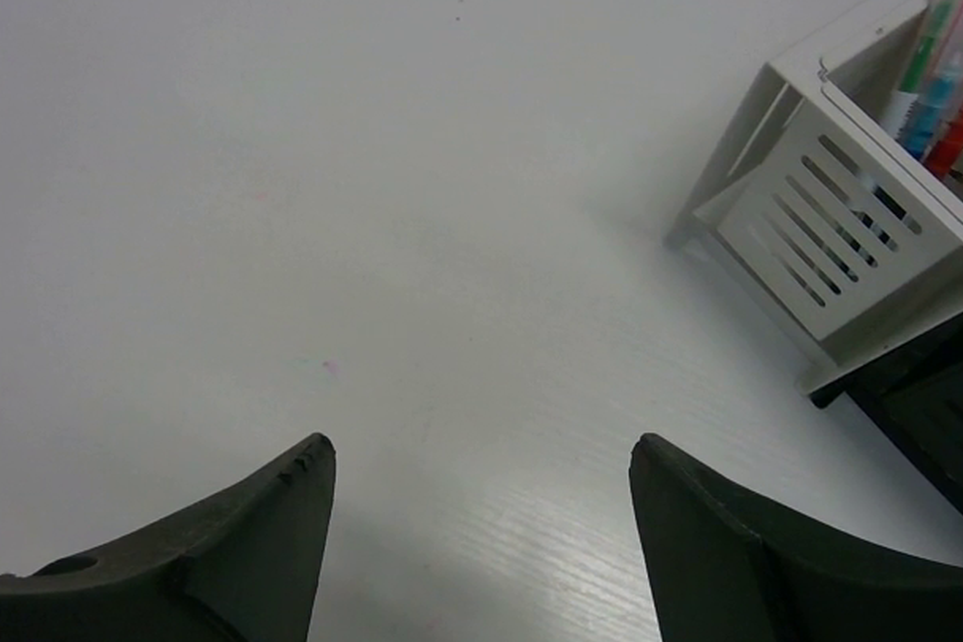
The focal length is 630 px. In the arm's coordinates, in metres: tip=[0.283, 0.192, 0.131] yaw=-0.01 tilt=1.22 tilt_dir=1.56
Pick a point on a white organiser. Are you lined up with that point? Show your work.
White organiser: at (854, 275)
Going straight down, the gripper lands at: (484, 521)
Offset right in the image ≈ 0.154 m
Offset up in the image ≈ 0.091 m
Image right, in the arm's axes = (cos(yaw), sin(yaw)) = (cos(-0.01), sin(-0.01)) = (1.000, -0.010)
Image up, in the arm's axes = (-sin(yaw), cos(yaw)) = (0.010, 1.000)
Move = offset right × image right + offset up × image up = 0.154 × (1.000, -0.010) + 0.091 × (0.010, 1.000) = (0.155, 0.089) m
New position = tip + move = (0.283, 0.192) + (0.155, 0.089) = (0.438, 0.281) m
Distance to move = √(0.155² + 0.089²) = 0.179 m
Lined up (within 0.02 m)? 0.179 ≥ 0.02, so no
